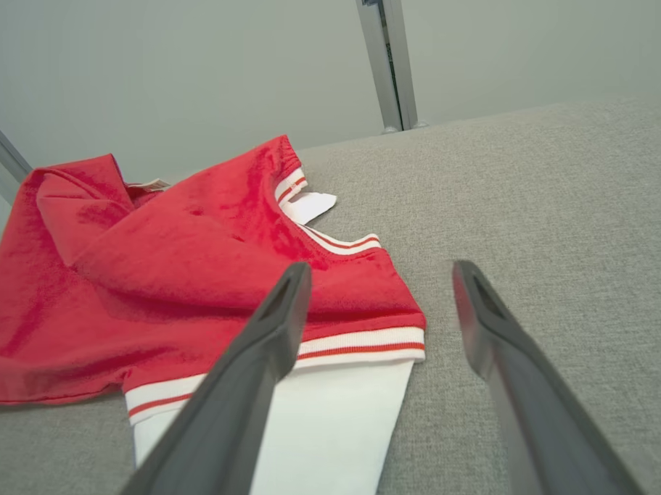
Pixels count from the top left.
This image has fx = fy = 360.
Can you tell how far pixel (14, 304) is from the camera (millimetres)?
It's roughly 294 millimetres from the lens.
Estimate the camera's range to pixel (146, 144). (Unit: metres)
It's roughly 0.902 metres from the lens.
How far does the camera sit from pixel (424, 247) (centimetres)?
23.4 centimetres, roughly.
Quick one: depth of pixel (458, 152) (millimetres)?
It's about 323 millimetres away.
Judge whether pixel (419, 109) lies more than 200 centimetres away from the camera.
No
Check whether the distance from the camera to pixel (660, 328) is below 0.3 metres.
Yes
